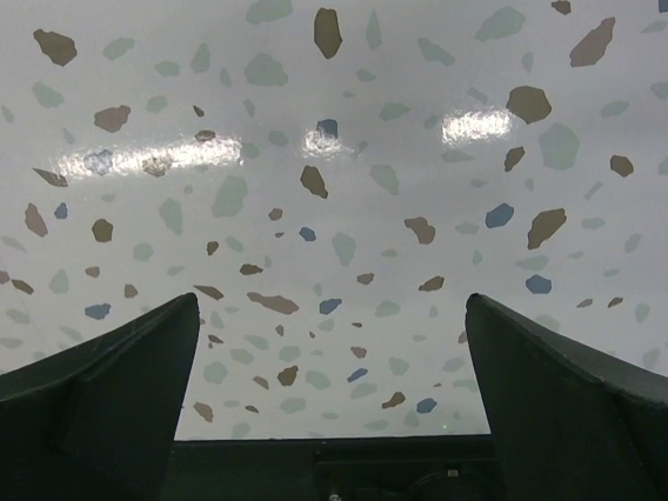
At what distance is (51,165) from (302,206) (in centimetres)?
13.6

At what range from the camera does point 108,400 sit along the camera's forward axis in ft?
0.297

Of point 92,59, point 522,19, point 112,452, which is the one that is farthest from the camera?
point 92,59

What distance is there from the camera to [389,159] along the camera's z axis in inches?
9.09

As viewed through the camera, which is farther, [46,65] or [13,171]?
[13,171]

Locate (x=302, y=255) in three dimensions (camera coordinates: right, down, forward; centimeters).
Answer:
(-1.8, 0.3, 26.2)

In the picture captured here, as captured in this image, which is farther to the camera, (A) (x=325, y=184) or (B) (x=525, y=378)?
(A) (x=325, y=184)

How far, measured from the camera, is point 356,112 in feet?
0.724

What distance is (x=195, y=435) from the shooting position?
13.64 inches

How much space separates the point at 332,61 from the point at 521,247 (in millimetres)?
139

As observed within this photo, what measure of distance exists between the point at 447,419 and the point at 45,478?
0.289 metres

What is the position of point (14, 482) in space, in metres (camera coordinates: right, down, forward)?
(-0.045, 0.033, 0.065)

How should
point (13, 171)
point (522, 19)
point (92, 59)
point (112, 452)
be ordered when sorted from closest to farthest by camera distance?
point (112, 452)
point (522, 19)
point (92, 59)
point (13, 171)

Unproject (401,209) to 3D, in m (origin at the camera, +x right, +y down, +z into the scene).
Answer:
(0.036, -0.021, 0.244)

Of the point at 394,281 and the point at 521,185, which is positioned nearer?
the point at 521,185

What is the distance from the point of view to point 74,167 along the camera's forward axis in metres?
0.245

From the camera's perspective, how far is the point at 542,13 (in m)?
0.194

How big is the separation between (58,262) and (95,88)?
0.370 ft

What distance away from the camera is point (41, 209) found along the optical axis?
25.9cm

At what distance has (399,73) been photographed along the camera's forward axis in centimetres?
21.1

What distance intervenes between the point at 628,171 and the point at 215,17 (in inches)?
8.24

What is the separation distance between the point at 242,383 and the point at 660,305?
0.262 meters

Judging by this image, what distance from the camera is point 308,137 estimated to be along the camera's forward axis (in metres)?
0.228
